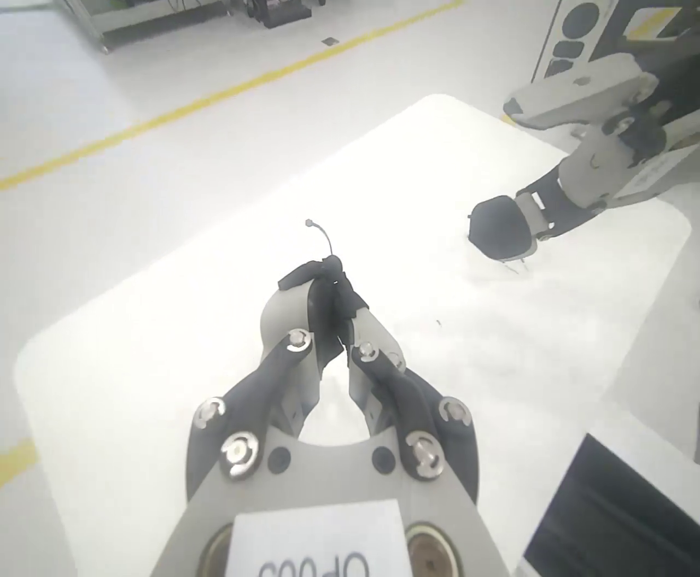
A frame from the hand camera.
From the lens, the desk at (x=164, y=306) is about 37.0 centimeters away.
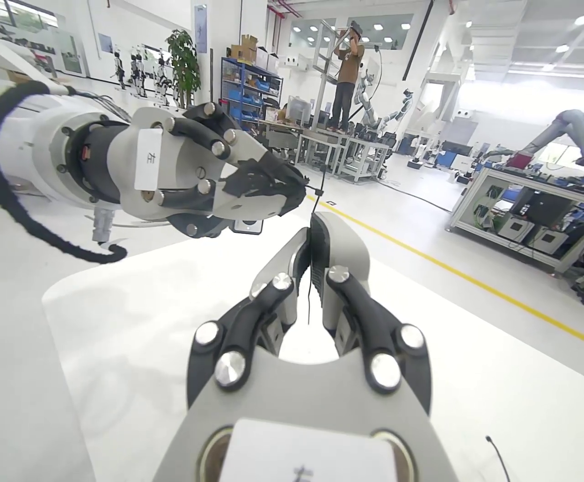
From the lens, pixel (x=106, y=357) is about 26.3 centimeters away.
